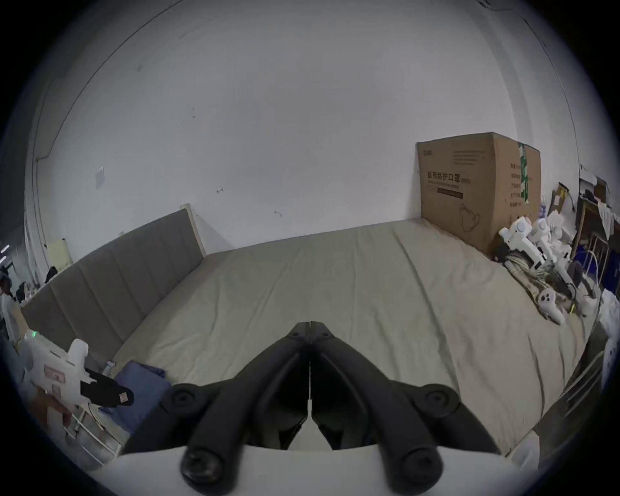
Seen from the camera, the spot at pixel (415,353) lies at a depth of 299 millimetres.
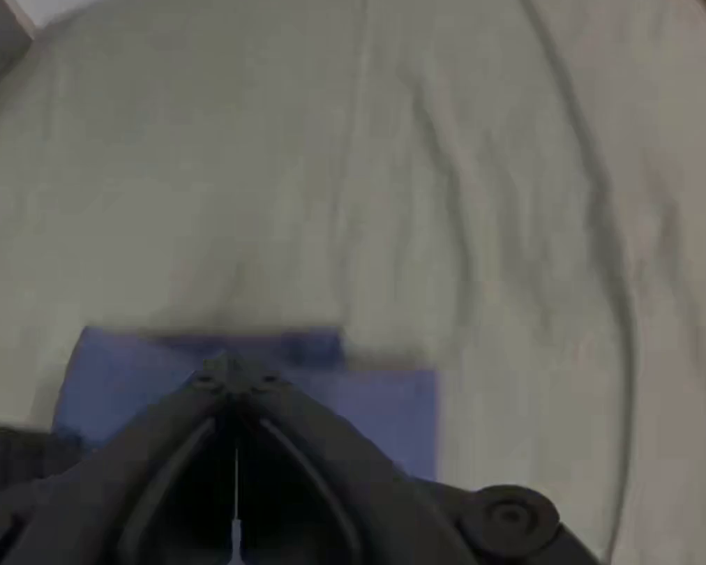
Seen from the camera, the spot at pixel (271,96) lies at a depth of 392 millimetres.
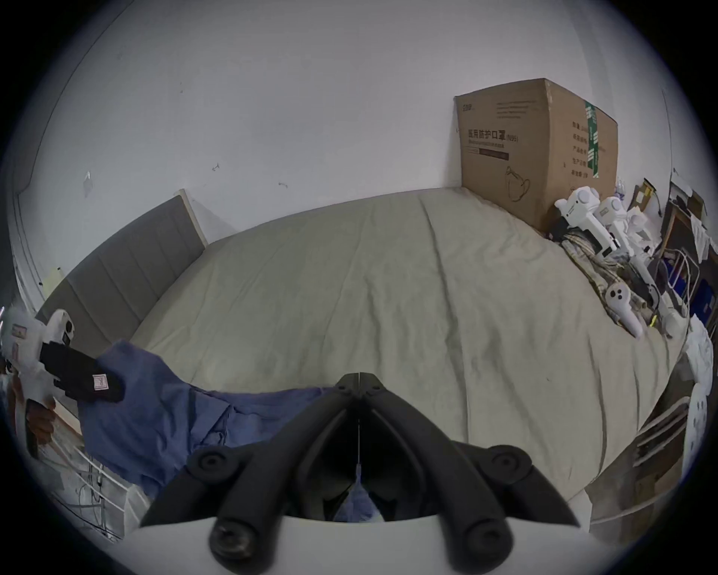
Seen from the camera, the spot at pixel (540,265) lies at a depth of 381 millimetres.
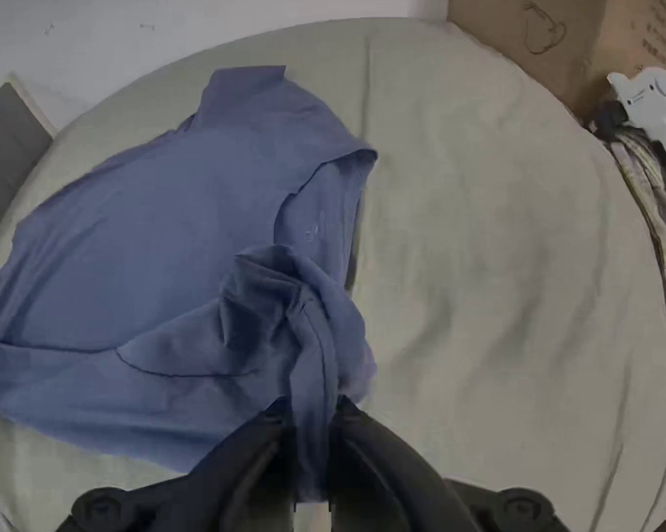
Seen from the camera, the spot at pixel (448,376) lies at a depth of 160 millimetres.
